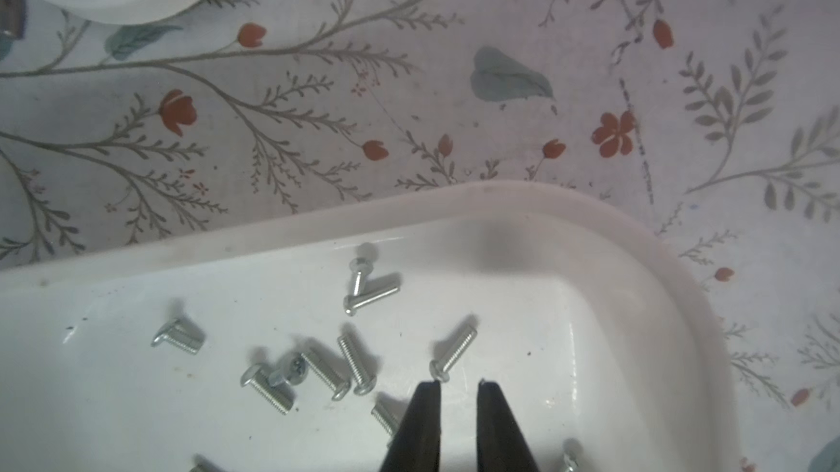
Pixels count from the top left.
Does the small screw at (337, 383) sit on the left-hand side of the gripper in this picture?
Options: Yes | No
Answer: Yes
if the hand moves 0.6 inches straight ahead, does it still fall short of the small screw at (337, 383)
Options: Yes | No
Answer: Yes
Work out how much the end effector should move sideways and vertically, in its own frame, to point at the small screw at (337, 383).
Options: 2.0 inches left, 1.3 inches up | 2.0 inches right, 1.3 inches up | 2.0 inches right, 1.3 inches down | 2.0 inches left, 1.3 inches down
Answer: 2.0 inches left, 1.3 inches down
